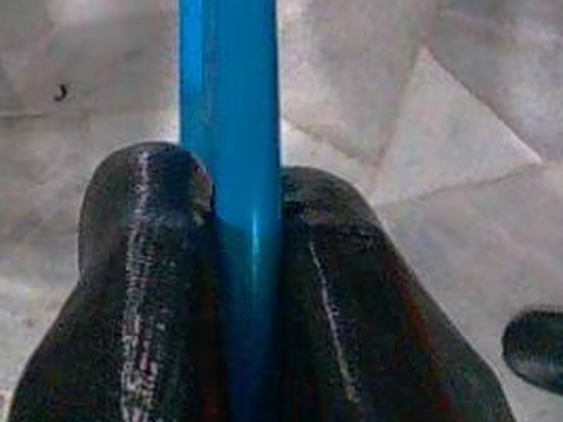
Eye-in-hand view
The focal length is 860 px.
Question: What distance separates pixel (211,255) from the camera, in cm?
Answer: 7.2 centimeters.

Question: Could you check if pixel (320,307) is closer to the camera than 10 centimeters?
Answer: Yep.

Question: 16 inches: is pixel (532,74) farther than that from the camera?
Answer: Yep.

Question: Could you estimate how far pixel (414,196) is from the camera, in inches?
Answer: 32.6 inches.

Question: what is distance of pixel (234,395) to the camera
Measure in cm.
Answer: 7.0 centimeters.

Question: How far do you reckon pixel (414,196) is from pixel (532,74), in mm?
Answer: 171 millimeters.

